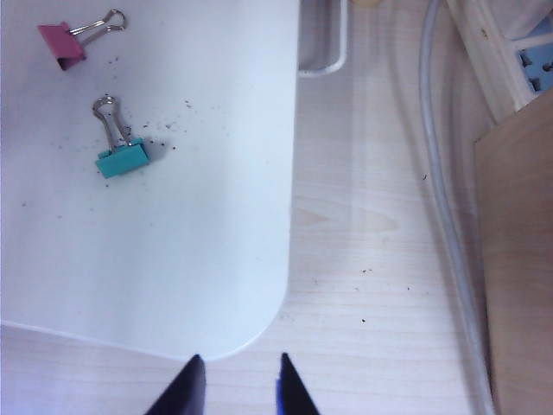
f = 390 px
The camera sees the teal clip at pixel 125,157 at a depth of 22 centimeters.
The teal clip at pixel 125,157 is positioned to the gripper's left.
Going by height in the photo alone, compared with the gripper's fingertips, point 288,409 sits lower.
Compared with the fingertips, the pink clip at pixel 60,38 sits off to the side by 13 centimeters to the left.
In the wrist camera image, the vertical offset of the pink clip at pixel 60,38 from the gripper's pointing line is 4 centimeters up.
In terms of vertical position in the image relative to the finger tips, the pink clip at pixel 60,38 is further up.
